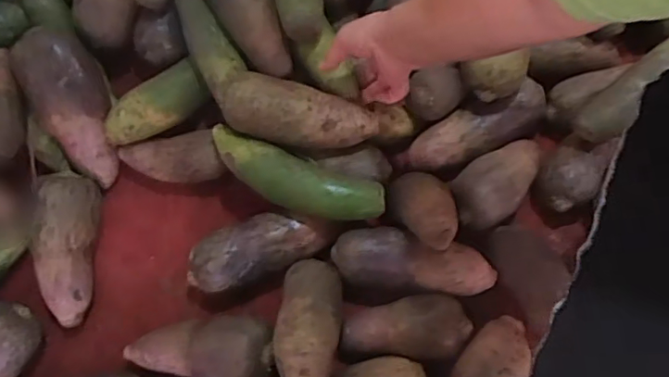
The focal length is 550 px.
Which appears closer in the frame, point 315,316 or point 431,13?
point 431,13

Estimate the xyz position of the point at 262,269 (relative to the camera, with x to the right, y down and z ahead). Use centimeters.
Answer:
(-7.8, 8.8, 60.4)

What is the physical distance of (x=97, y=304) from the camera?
2.104 ft

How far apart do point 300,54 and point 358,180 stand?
169mm

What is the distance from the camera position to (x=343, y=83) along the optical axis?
639mm

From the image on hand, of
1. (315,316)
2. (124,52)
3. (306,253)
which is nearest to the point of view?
(315,316)

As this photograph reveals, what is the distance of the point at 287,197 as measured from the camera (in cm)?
58.6

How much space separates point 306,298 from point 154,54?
1.207 feet

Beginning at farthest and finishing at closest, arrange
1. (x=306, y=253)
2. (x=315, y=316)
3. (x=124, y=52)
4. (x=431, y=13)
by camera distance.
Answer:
1. (x=124, y=52)
2. (x=306, y=253)
3. (x=315, y=316)
4. (x=431, y=13)

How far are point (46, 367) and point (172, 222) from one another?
0.207m

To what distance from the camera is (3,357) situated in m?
0.568

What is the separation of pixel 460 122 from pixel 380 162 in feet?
0.348

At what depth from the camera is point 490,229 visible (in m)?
0.616

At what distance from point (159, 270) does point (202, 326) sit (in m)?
0.115

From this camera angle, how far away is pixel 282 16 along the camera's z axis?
2.018 ft

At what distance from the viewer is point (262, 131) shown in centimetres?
59.7

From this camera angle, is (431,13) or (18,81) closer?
(431,13)

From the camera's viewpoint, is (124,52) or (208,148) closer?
(208,148)

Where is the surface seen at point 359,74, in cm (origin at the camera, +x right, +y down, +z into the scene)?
(3.0, -13.3, 64.7)

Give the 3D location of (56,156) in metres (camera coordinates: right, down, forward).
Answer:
(-0.339, -0.039, 0.677)

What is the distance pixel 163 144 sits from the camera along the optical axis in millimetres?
659

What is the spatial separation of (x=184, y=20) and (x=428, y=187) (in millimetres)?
360

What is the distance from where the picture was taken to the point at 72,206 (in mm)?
616
